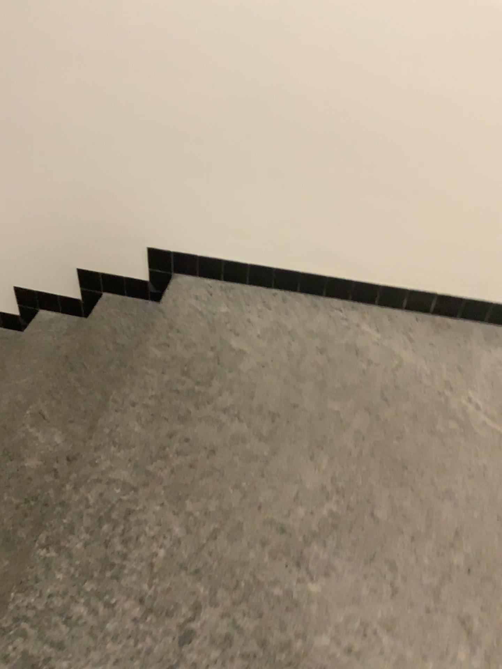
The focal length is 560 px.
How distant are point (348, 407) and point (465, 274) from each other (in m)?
0.67

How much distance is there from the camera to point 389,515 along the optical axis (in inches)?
56.2

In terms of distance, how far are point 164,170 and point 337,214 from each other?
606mm

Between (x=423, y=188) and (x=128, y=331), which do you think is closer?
(x=423, y=188)

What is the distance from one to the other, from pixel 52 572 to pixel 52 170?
1346 mm

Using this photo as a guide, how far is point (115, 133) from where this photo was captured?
6.05 ft

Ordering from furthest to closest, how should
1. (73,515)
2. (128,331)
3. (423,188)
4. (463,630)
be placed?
(128,331), (423,188), (73,515), (463,630)

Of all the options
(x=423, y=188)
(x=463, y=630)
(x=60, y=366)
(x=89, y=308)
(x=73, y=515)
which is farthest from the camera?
(x=89, y=308)

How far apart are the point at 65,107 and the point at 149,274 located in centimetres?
67

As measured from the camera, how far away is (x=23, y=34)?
1.70m

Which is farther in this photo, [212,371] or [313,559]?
[212,371]

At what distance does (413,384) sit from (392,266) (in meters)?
0.44

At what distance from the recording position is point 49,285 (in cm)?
233

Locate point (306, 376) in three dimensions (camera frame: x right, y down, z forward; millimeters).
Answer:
(180, 158, 1798)

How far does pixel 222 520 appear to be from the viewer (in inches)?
54.8

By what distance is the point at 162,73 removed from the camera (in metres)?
1.69

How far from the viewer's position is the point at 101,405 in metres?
1.81

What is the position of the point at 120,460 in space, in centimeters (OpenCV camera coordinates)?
(-35, 36, 152)

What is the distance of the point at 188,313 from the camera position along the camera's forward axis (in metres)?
2.02

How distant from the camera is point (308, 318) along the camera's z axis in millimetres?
2016

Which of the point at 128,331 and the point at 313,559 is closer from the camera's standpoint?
the point at 313,559

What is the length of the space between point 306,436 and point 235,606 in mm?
520

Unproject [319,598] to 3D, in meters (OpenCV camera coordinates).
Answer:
(0.16, 0.61, 1.26)
